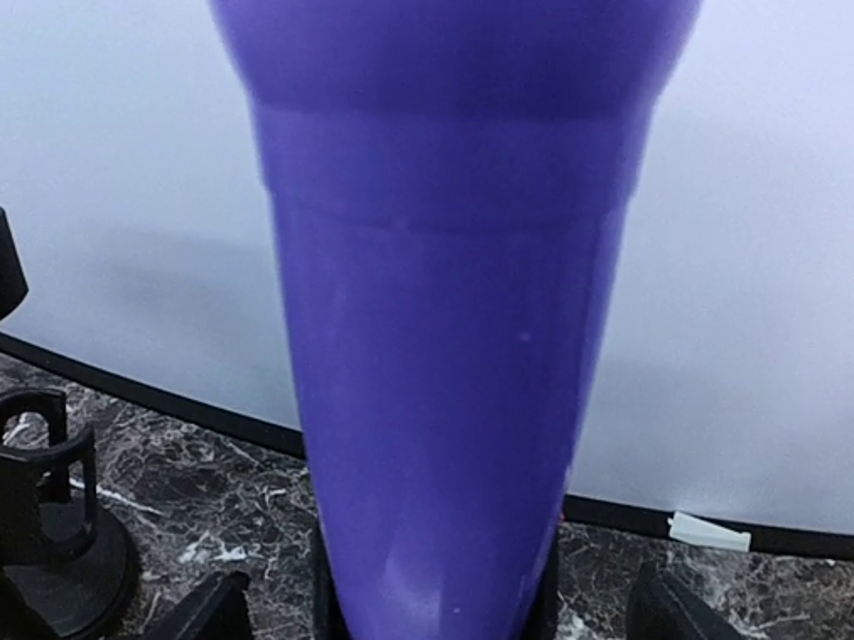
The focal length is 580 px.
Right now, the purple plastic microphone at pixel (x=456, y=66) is 8.9 centimeters from the gripper tips.
